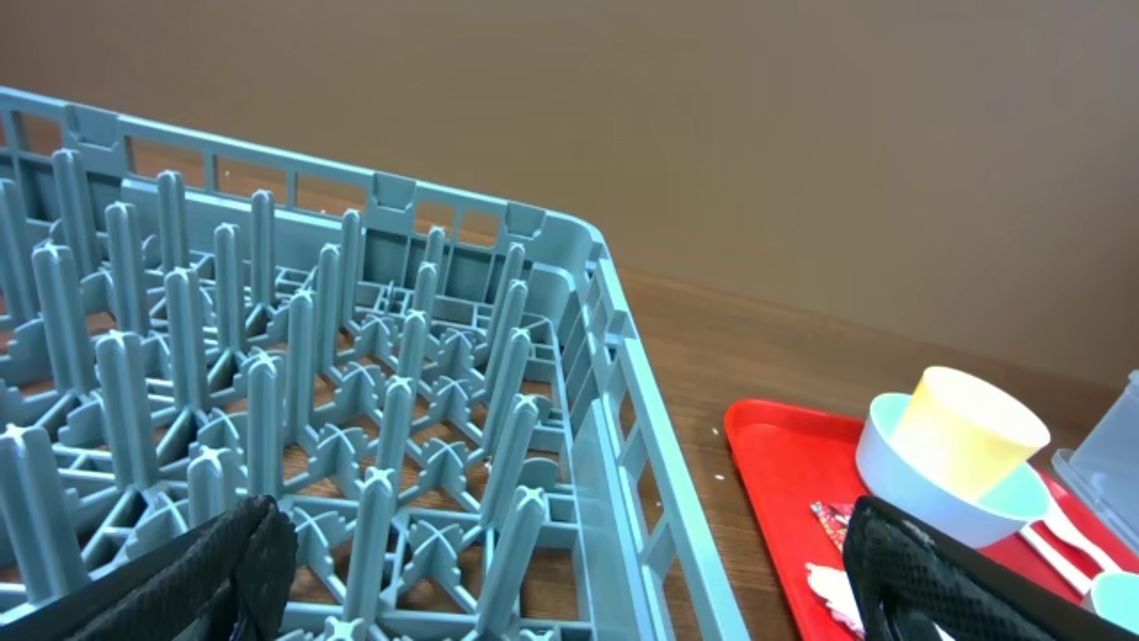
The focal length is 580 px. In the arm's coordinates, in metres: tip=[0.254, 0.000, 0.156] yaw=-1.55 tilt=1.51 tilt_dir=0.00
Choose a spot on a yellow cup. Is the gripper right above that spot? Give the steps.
Yellow cup: pixel (967, 435)
Where the gripper would land: below the image
Gap right in the image ≈ 0.282 m
Gap up in the image ≈ 0.208 m
Image right, in the arm's axes = (cos(yaw), sin(yaw)) = (cos(-1.55), sin(-1.55)) = (0.021, -1.000)
Image up, in the arm's axes = (-sin(yaw), cos(yaw)) = (1.000, 0.021)
Move = gap right × image right + gap up × image up = 0.282 × (0.021, -1.000) + 0.208 × (1.000, 0.021) = (0.214, -0.278) m
Goal = tip + move = (0.254, 0.000) + (0.214, -0.278) = (0.468, -0.278) m
Length of the move = √(0.214² + (-0.278)²) = 0.351 m
Lined up (within 0.02 m)? 0.351 ≥ 0.02, so no
